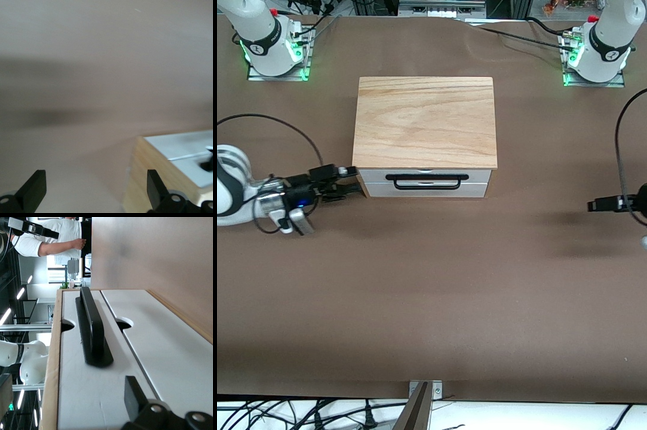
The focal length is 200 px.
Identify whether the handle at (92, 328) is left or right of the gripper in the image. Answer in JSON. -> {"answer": "right"}
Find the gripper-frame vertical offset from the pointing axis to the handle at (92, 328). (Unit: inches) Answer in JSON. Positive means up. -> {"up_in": 1.3}
